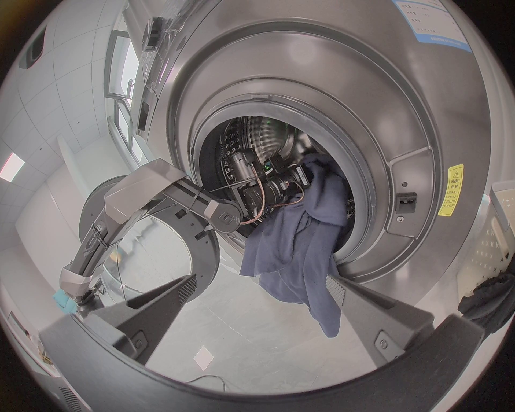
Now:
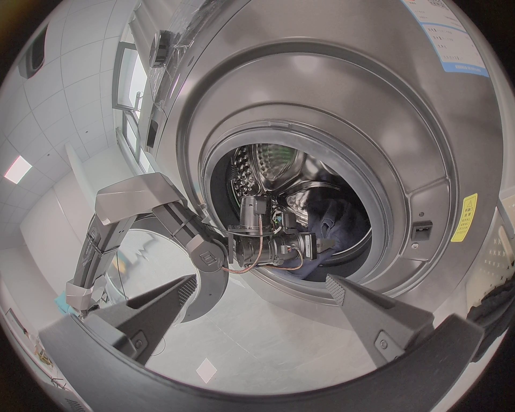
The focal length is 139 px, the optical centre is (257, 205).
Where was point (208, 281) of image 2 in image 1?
[200, 262]
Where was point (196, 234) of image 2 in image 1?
moved
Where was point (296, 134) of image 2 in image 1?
[279, 106]
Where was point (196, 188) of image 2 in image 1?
[186, 165]
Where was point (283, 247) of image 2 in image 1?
moved
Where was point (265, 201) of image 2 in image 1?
moved
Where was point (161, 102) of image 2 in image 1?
[152, 84]
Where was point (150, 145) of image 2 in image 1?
[142, 128]
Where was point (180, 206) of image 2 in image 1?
moved
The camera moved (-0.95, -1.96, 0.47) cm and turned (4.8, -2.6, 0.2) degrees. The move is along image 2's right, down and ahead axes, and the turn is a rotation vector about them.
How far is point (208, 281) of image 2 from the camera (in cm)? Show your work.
Same point in image 1: (200, 262)
Lens distortion: too large to triangulate
Depth ≈ 35.2 cm
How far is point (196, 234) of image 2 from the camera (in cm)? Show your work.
Same point in image 1: it moved, so can't triangulate
Depth ≈ 20.0 cm
